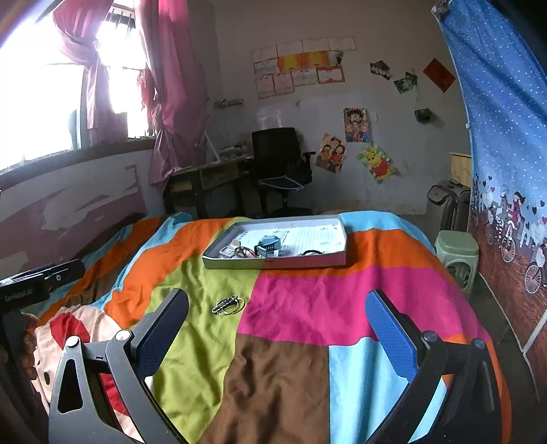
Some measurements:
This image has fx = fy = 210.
### Checking: how far is the shallow grey tray at (x=338, y=261) from the surface at (x=200, y=86)?
6.4 feet.

### Check the photo: how much farther is the surface at (x=218, y=204) than the shallow grey tray at (x=338, y=261)?
5.6 feet.

### What's the range from the camera to the surface at (x=200, y=86)?
5.0 feet.

### Quick check: how far is the surface at (x=218, y=204) from the surface at (x=354, y=282)?
6.4 feet.

### How far from the camera would you say the surface at (x=154, y=168) is?
4.0 feet.

